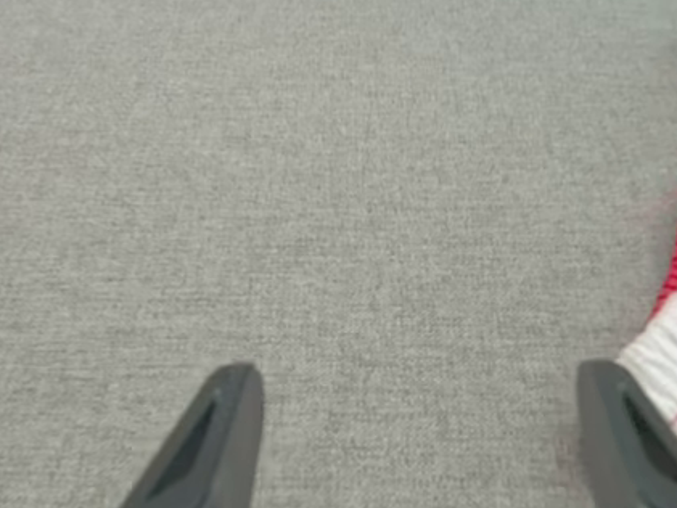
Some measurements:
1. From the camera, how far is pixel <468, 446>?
Approximately 149 mm.
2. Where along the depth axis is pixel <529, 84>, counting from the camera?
Approximately 247 mm.
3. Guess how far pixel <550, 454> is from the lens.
Approximately 146 mm.
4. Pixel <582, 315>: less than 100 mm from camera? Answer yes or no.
No.
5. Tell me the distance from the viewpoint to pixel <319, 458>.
Approximately 150 mm.
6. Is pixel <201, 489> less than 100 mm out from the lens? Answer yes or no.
Yes.
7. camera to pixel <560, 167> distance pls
Approximately 212 mm.
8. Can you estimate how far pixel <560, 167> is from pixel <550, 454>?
Approximately 92 mm.
